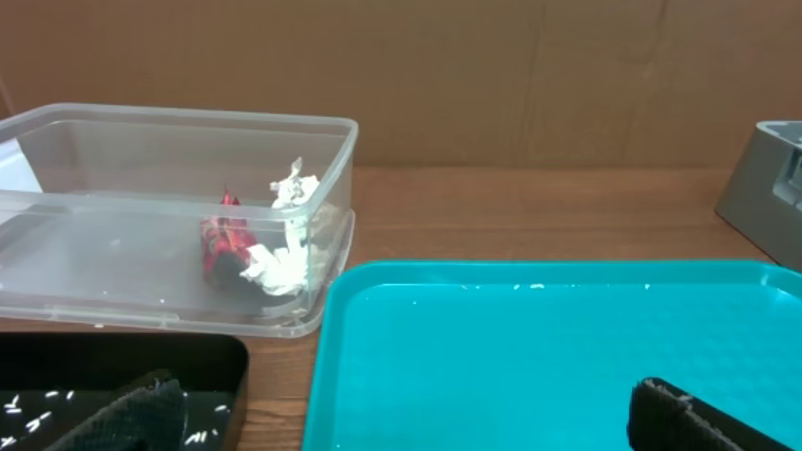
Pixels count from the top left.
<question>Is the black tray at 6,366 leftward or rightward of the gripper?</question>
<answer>Confirmed: left.</answer>
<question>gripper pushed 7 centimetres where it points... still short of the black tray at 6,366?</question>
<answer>yep</answer>
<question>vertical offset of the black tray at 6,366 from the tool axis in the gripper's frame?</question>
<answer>Move 12.7 centimetres down.</answer>
